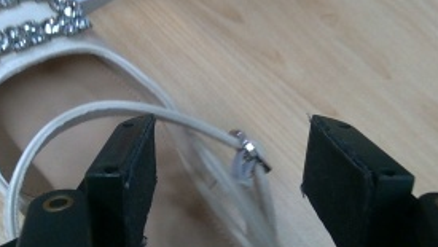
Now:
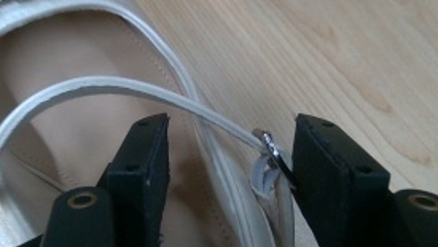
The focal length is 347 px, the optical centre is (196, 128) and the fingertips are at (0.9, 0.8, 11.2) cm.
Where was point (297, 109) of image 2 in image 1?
[258, 121]
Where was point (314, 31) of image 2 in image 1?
[263, 54]
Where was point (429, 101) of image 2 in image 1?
[366, 102]
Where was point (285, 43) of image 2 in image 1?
[241, 67]
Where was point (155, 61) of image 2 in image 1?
[133, 93]
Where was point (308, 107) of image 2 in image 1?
[268, 119]
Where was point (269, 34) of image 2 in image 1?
[227, 61]
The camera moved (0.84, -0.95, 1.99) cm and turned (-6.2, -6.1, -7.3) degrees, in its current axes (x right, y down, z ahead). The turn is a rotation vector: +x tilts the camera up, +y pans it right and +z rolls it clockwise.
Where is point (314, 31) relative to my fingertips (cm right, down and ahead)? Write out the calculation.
Same point in image 1: (263, 54)
Lens distortion: small
Corrected for the turn = (263, 54) rotated by (6.2, 6.1, 7.3) degrees = (317, 23)
Parallax in y = 23 − 31 = -8 px, too small to triangulate
Depth ≈ 18.5 cm
Right of the camera = (x − centre x) × depth / focal length = (314 − 196) × 18.5 / 347 = 6.3 cm
Down from the camera = (y − centre y) × depth / focal length = (31 − 128) × 18.5 / 347 = -5.2 cm
Offset = (right, down, depth) − fingertips = (6.3, -5.2, 18.5) − (0.9, 0.8, 11.2) = (5.4, -6.0, 7.3) cm
If I closed now, would that point be between the fingertips? no
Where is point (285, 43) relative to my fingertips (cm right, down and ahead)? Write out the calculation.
Same point in image 1: (241, 67)
Lens distortion: small
Corrected for the turn = (241, 67) rotated by (6.2, 6.1, 7.3) degrees = (291, 35)
Parallax in y = 35 − 43 = -8 px, too small to triangulate
Depth ≈ 17.9 cm
Right of the camera = (x − centre x) × depth / focal length = (285 − 196) × 17.9 / 347 = 4.6 cm
Down from the camera = (y − centre y) × depth / focal length = (43 − 128) × 17.9 / 347 = -4.4 cm
Offset = (right, down, depth) − fingertips = (4.6, -4.4, 17.9) − (0.9, 0.8, 11.2) = (3.7, -5.2, 6.7) cm
If I closed now, would that point be between the fingertips? no
